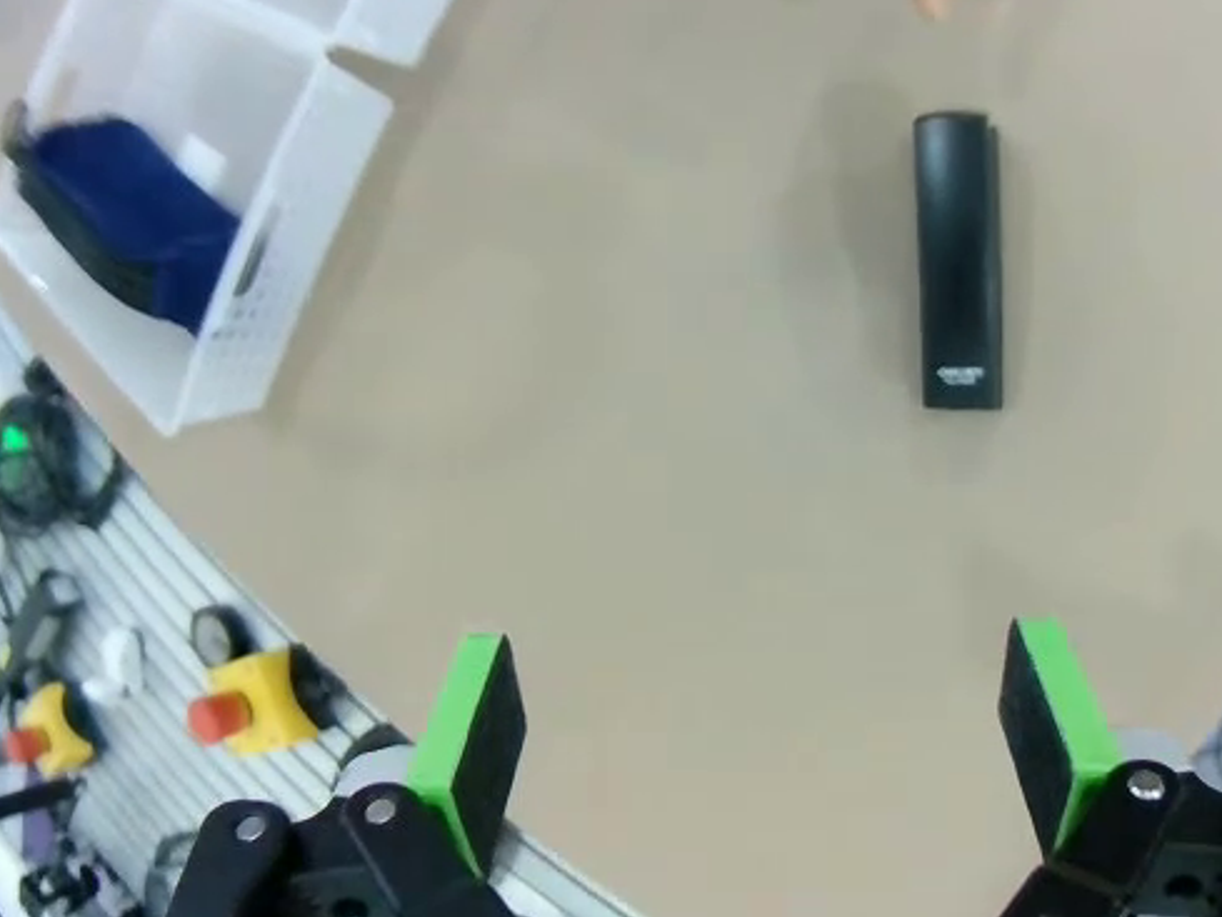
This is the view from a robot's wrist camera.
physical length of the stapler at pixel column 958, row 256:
112 mm
